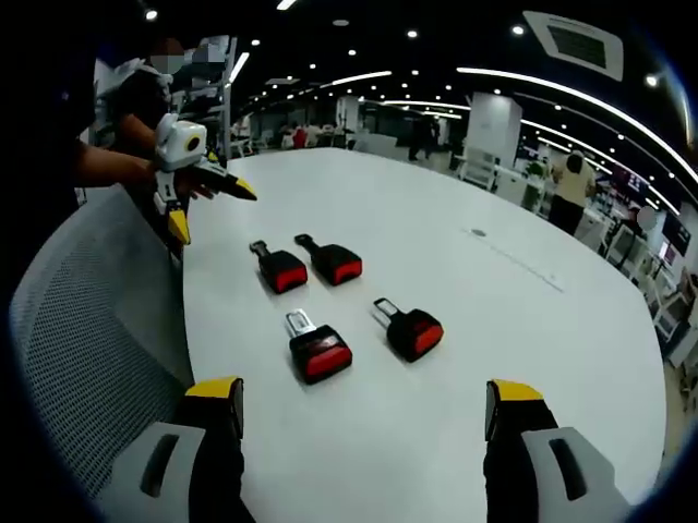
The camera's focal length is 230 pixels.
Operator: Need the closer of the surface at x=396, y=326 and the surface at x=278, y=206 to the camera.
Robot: surface at x=396, y=326
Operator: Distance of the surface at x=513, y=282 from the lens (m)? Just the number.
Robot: 0.366
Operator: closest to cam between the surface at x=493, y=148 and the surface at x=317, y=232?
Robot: surface at x=317, y=232
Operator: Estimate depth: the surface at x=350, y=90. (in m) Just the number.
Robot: 5.246
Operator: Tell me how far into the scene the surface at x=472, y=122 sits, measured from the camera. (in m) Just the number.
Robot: 4.176
